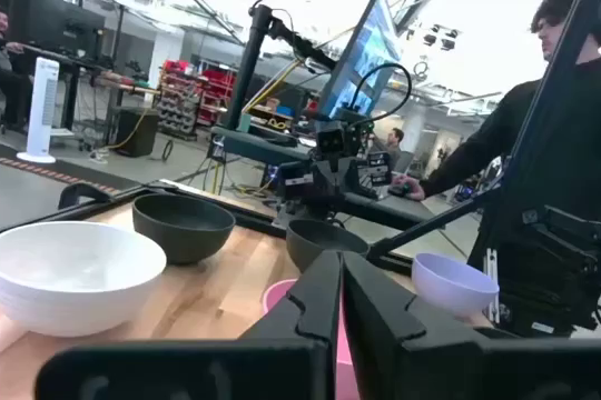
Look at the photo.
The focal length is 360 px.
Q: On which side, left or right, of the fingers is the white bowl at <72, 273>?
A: left
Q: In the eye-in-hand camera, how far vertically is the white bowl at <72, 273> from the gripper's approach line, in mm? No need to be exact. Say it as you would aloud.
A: one hundred thirty-four millimetres down
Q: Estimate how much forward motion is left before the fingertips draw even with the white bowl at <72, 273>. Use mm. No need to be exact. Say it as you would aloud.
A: two hundred seventeen millimetres
